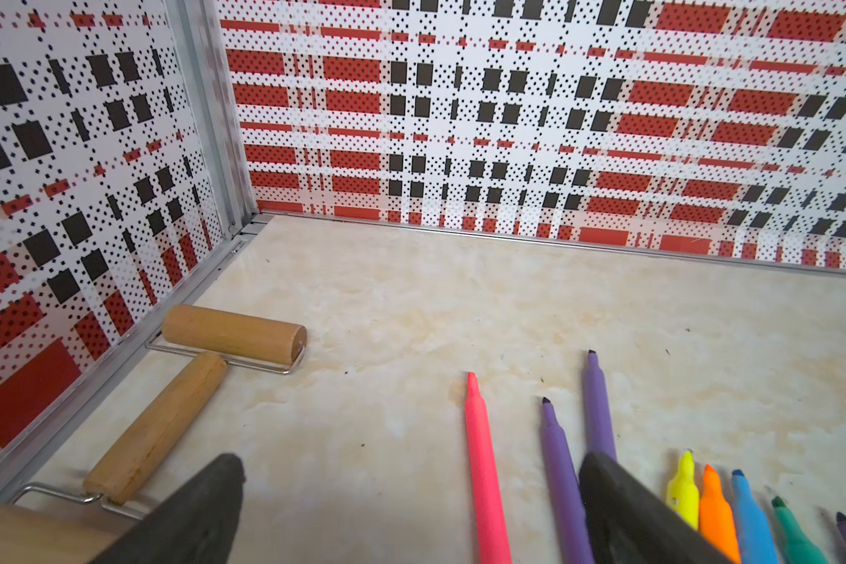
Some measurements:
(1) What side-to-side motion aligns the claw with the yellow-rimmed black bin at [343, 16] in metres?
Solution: Yellow-rimmed black bin not found
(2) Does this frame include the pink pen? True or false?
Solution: True
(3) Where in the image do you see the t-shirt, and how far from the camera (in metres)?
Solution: Not in view
